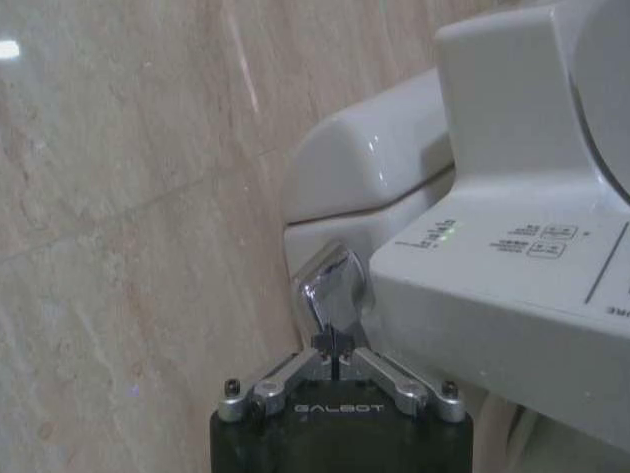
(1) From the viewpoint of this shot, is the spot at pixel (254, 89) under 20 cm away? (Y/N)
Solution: N
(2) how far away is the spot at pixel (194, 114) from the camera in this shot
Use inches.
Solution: About 14.2 in
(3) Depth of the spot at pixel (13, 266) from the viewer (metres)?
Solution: About 0.267 m
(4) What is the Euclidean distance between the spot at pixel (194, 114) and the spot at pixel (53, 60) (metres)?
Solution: About 0.123 m
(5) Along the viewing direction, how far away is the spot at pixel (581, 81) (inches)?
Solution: About 6.2 in
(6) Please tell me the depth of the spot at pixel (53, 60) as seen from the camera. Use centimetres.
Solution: About 30.1 cm
